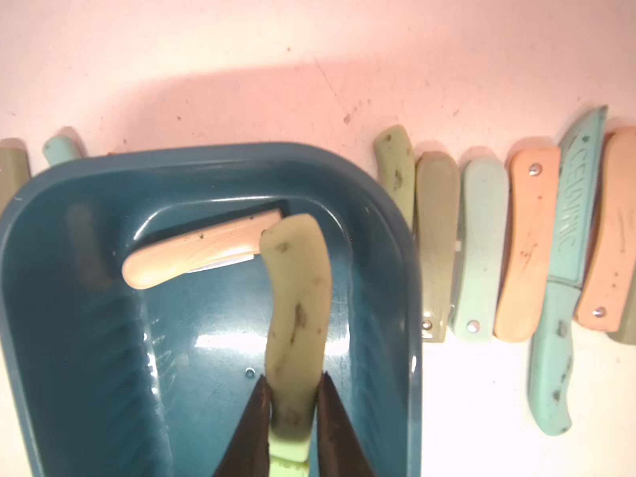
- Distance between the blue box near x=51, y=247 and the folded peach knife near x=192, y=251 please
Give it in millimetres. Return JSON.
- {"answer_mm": 62}
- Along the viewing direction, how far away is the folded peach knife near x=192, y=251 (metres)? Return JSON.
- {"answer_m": 0.149}
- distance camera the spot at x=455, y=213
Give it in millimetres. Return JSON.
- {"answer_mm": 148}
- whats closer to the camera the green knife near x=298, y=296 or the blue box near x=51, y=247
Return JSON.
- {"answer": "green knife"}
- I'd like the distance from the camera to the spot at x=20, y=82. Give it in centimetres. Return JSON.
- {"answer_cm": 14.6}
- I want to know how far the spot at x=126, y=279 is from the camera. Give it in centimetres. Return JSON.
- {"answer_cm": 14.9}
